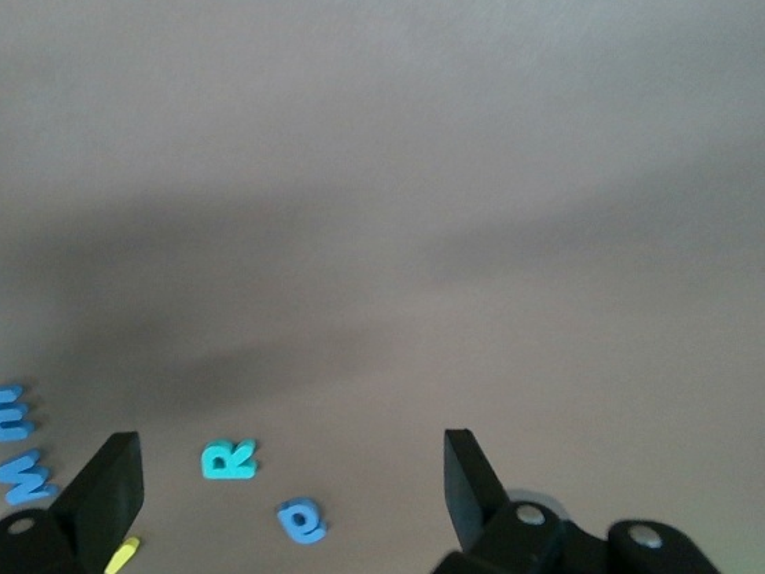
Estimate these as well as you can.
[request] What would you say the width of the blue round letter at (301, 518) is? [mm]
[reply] 27
